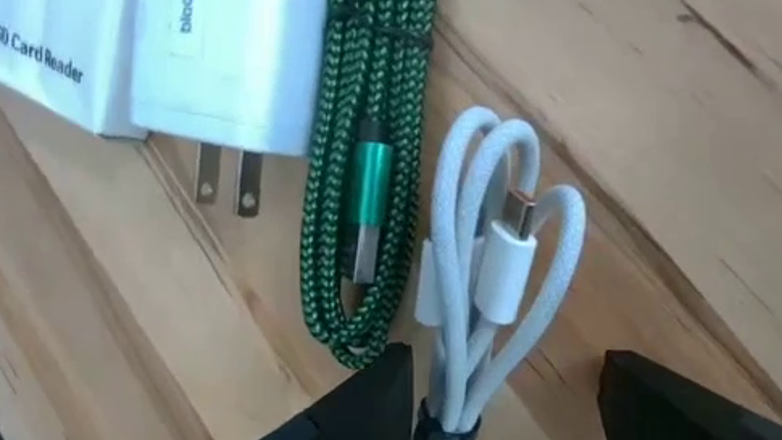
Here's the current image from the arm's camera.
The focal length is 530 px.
Operator: State whether the white charger block @ [226, 62] appears left or right of the gripper.
Robot: left
Operator: How much does the wrist need to advance for the fingertips to be even with the white charger block @ [226, 62]? No need to be exact. Spell it out.
Robot: eleven millimetres
